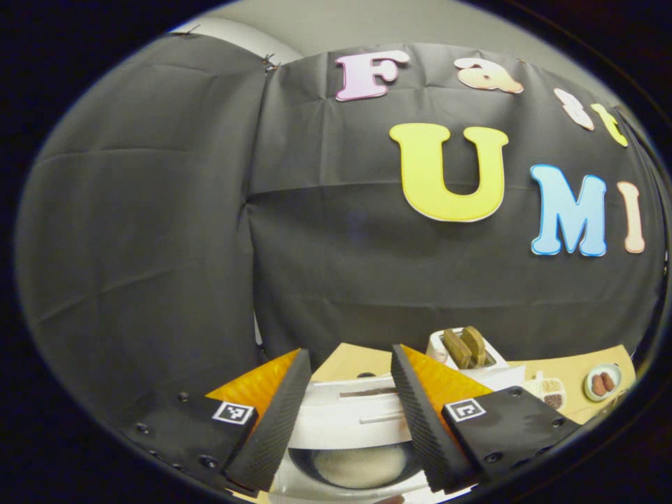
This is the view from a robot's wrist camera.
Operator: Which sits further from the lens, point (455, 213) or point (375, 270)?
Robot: Point (375, 270).
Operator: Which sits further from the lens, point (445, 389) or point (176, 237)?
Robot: Point (176, 237).
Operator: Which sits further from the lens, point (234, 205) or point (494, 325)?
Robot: Point (234, 205).
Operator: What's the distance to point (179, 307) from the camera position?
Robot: Approx. 0.552 m.
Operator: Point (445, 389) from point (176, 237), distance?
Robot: Approx. 0.730 m.
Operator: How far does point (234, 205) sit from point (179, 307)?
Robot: Approx. 0.451 m.
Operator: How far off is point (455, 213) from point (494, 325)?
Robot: Approx. 0.439 m.
